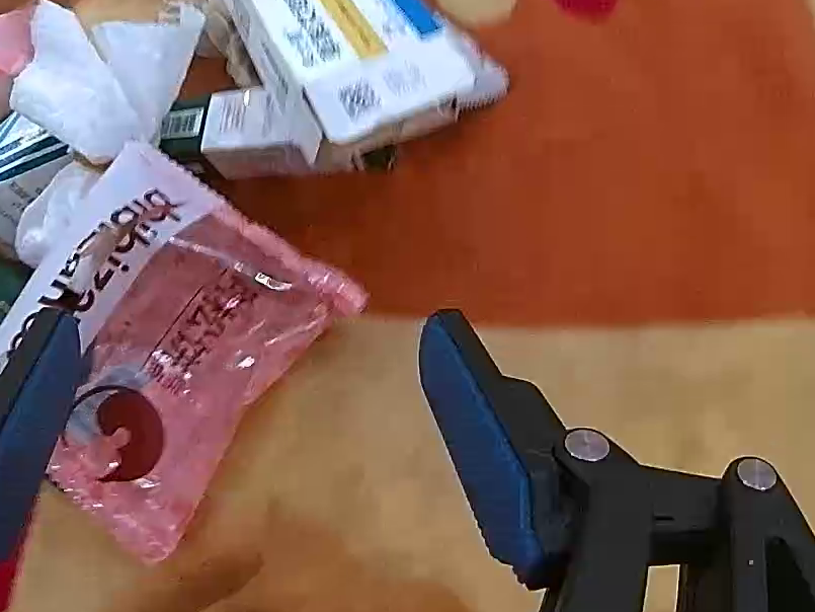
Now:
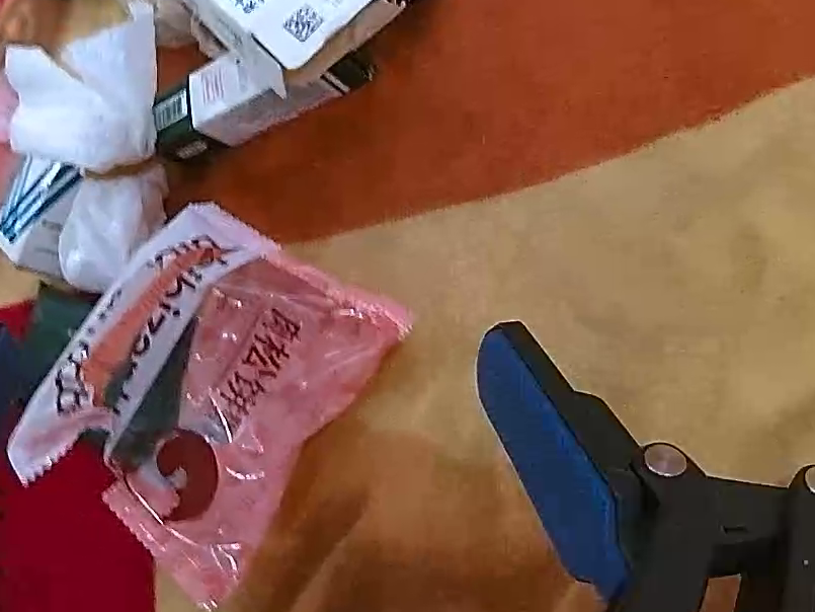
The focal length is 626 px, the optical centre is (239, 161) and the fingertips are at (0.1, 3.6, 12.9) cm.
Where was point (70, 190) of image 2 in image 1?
[51, 164]
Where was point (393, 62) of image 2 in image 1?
[414, 158]
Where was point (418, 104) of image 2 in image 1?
[426, 207]
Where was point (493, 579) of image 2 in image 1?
out of view
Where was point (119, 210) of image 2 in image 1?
[96, 202]
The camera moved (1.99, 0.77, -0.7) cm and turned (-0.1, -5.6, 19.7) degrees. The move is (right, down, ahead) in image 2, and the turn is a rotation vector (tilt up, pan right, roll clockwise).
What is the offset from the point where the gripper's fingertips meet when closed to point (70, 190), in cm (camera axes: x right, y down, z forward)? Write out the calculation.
Match in image 1: (51, 164)
Lens distortion: small
With the camera's turn undone = (51, 164) rotated by (0.1, 5.6, -19.7) degrees = (126, 214)
Parallax in x = 126 - 70 = 56 px
Pixels from centre = 126 - 239 = -113 px
Depth = (focal length × move right - pixels from centre × move ahead) / parallax = (626 × 1.99 - (-113) × (-0.7)) / 56 = (1245.74 - 79.1) / 56 = 1166.64 / 56 = 20.8 cm
Right of the camera ≈ -5.8 cm
Down from the camera ≈ 1.0 cm
From the fingertips = (right, down, depth) - fingertips = (-5.8, 1.0, 20.8) - (0.1, 3.6, 12.9) = (-5.9, -2.6, 7.9) cm
Between the fingers? no
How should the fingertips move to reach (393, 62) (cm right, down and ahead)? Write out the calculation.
Match in image 1: (414, 158)
Lens distortion: small
With the camera's turn undone = (414, 158) rotated by (0.1, 5.6, -19.7) degrees = (469, 85)
Parallax in x = 469 - 393 = 76 px
Pixels from centre = 469 - 239 = 230 px
Depth = (focal length × move right - pixels from centre × move ahead) / parallax = (626 × 1.99 - 230 × (-0.7)) / 76 = (1245.74 - (-161)) / 76 = 1406.74 / 76 = 18.5 cm
Right of the camera = (x - centre x) × depth / focal length = (393 - 239) × 18.5 / 626 = 4.6 cm
Down from the camera = (y - centre y) × depth / focal length = (62 - 161) × 18.5 / 626 = -2.9 cm
From the fingertips = (right, down, depth) - fingertips = (4.6, -2.9, 18.5) - (0.1, 3.6, 12.9) = (4.5, -6.5, 5.6) cm
Between the fingers? no
